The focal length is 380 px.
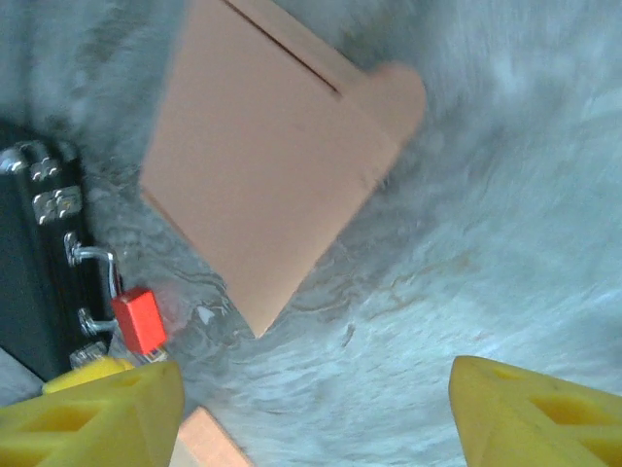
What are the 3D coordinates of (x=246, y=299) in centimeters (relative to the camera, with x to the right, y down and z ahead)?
(-4.1, 4.1, 23.6)

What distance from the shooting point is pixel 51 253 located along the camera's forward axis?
364 mm

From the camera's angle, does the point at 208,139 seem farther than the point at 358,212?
No

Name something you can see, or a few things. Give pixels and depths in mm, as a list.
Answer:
- box (272, 165): 195 mm

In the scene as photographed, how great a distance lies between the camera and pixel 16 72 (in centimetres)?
37.2

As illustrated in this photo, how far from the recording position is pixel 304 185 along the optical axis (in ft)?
0.61

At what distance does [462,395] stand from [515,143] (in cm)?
14.0

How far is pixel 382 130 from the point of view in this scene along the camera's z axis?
0.16m

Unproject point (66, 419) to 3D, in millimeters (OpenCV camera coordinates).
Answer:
(-47, 36, 72)

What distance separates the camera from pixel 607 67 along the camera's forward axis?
157 mm

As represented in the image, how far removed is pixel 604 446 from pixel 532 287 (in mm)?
161

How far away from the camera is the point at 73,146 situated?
0.37 m

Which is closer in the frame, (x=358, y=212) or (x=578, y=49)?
(x=578, y=49)

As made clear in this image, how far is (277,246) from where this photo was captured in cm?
20.7

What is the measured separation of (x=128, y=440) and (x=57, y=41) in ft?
1.23

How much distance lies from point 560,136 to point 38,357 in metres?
0.53

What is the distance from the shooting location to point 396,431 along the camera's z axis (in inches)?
11.33

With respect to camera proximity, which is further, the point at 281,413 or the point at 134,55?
the point at 281,413
